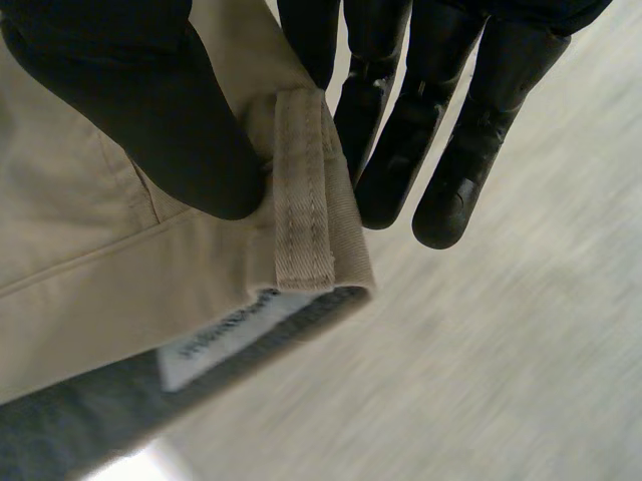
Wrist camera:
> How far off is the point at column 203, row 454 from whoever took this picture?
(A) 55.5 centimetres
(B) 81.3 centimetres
(A)
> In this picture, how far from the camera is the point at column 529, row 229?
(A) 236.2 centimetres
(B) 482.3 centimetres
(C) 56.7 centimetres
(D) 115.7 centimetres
(C)
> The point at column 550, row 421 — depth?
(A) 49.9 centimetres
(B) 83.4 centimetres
(A)
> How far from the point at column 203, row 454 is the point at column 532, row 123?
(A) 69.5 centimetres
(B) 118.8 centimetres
(A)
